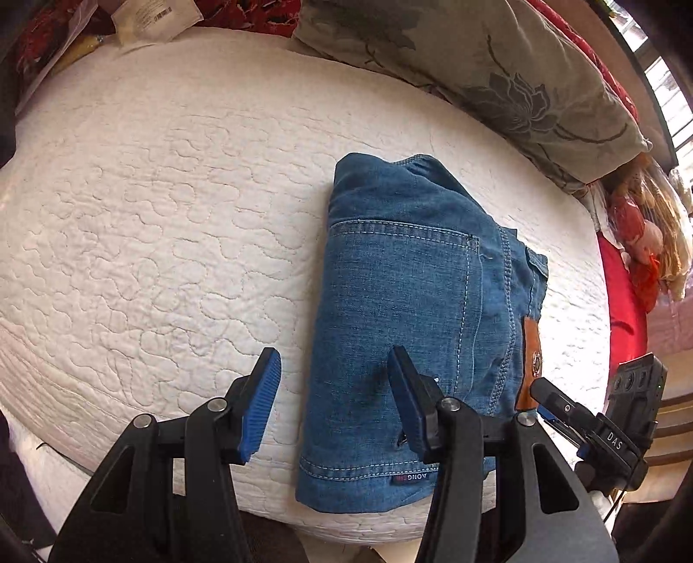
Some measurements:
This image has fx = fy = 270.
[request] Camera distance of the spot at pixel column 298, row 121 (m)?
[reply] About 0.214 m.
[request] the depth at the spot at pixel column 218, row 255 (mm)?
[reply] About 160 mm.
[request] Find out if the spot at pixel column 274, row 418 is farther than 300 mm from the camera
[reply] No.
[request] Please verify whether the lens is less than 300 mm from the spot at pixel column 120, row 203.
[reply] Yes.
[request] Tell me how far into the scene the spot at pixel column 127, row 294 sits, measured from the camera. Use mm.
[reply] About 136 mm.
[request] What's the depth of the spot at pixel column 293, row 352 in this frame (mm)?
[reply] About 160 mm.
